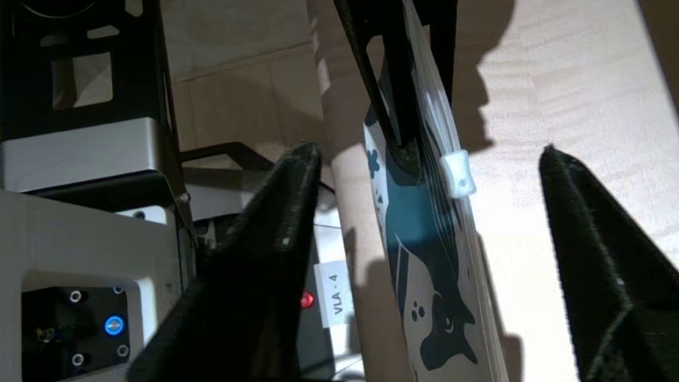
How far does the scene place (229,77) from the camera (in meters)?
1.209

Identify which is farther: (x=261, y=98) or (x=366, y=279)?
(x=261, y=98)

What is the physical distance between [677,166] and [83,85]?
51.1 centimetres

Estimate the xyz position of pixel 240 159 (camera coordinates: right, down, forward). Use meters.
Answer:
(-0.175, -0.059, 0.888)

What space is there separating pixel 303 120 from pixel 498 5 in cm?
87.4

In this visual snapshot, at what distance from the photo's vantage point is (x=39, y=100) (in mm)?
482

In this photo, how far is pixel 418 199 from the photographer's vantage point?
0.548 feet

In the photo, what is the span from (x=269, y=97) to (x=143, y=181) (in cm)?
75.7

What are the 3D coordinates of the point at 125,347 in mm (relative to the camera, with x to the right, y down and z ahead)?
(-179, 133, 431)

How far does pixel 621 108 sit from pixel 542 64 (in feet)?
0.176

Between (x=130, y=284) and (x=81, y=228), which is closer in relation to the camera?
(x=81, y=228)

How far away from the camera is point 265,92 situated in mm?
1181

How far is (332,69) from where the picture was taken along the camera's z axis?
12.08 inches

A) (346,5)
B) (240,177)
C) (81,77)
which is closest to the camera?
(346,5)

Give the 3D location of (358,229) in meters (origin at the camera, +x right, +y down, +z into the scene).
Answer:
(0.012, 0.022, 0.282)

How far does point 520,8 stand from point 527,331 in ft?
0.647

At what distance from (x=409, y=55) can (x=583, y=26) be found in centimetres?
20.1

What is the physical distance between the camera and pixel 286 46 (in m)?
1.198

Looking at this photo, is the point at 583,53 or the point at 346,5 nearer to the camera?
the point at 346,5

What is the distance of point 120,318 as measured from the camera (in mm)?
440

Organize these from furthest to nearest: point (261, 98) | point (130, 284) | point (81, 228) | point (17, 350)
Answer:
point (261, 98) > point (130, 284) > point (81, 228) > point (17, 350)

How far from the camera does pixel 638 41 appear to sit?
27.4cm

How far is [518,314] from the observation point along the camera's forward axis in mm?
251
